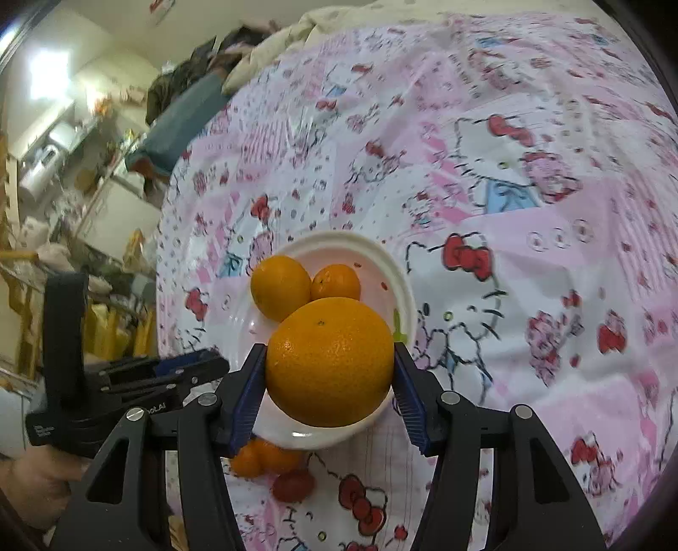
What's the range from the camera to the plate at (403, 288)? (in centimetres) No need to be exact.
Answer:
19
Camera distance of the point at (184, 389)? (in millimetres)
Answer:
149
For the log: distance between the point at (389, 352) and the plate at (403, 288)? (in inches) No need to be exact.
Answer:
4
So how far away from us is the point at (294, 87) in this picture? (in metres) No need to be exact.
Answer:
0.42
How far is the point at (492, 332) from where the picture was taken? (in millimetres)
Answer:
149
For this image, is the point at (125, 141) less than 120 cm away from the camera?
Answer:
no
